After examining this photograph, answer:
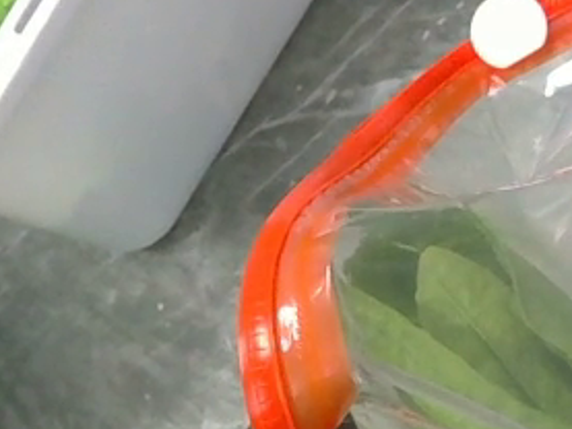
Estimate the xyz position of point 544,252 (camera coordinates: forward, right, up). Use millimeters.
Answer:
(343, 100, -15)

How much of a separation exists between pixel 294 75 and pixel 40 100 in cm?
14.4

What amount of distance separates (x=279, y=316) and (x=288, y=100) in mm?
344

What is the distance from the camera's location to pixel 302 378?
3.98 inches

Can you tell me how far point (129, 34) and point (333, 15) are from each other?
0.405ft

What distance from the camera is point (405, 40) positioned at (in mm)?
416

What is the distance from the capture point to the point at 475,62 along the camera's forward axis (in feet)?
0.620

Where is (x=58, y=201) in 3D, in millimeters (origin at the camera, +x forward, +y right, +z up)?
(379, -93, 5)

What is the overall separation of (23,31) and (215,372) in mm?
172

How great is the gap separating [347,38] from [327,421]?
0.348m

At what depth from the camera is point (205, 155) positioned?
1.433 feet

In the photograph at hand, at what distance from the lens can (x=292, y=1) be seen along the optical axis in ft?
1.408

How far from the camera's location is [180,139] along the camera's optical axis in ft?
1.364

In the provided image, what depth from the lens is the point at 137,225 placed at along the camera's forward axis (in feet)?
1.403

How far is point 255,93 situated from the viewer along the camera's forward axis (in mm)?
444

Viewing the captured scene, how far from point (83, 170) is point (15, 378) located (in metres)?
0.161

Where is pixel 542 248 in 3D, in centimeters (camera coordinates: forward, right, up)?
(34.4, 10.0, -1.3)

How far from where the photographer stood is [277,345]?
102 mm
